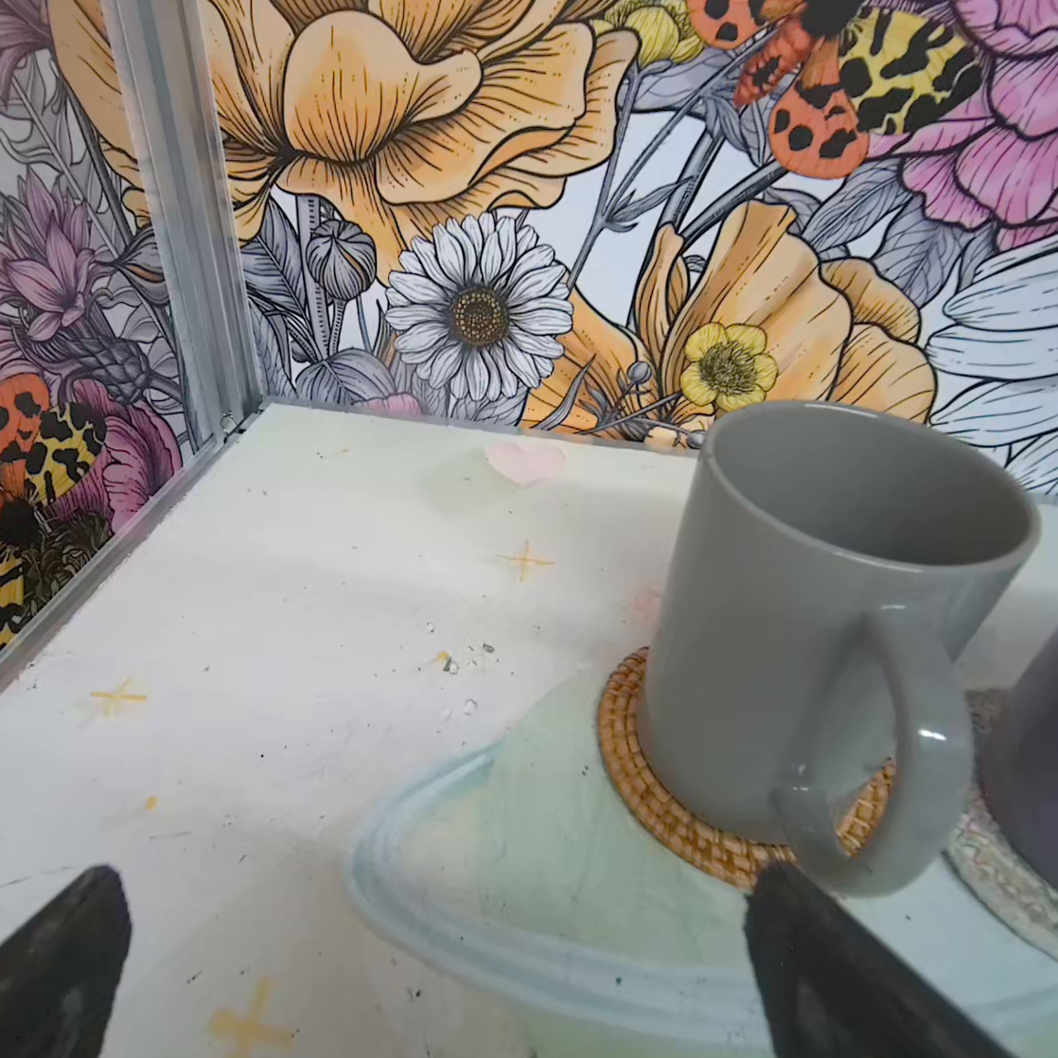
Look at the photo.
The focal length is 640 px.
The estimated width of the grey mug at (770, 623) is 7.6 centimetres.
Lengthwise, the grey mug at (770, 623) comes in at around 13.0 centimetres.
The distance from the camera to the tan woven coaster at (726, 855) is 21.0 centimetres.
